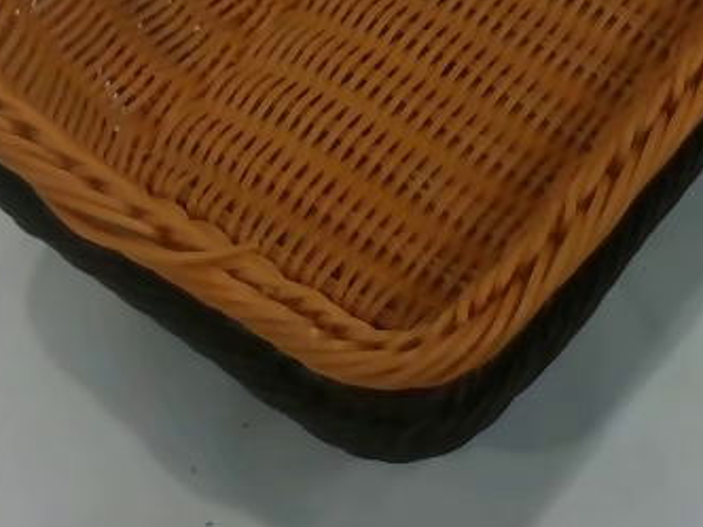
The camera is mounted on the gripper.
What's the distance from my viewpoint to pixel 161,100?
Approx. 53.8cm.
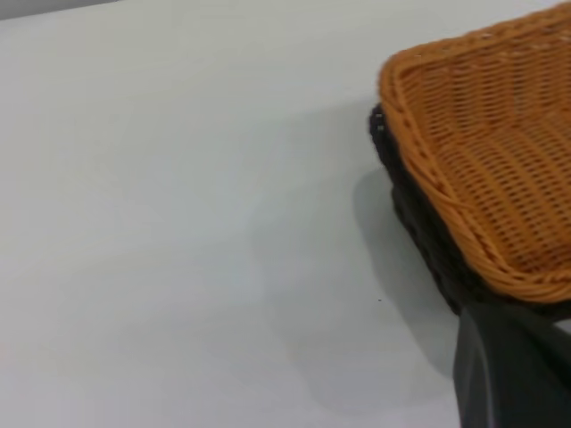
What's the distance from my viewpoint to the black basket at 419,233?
Approx. 43.8cm.
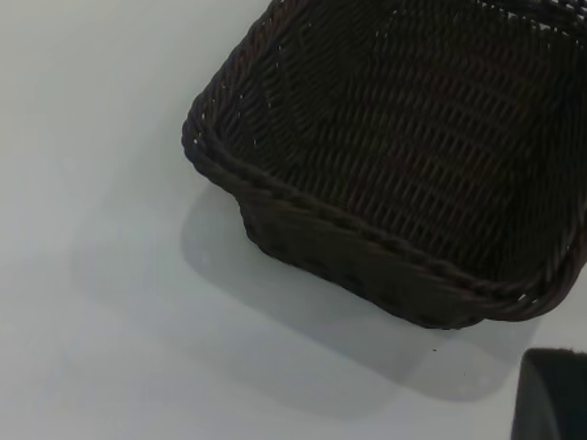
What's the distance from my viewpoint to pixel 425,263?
Approx. 37.7cm.
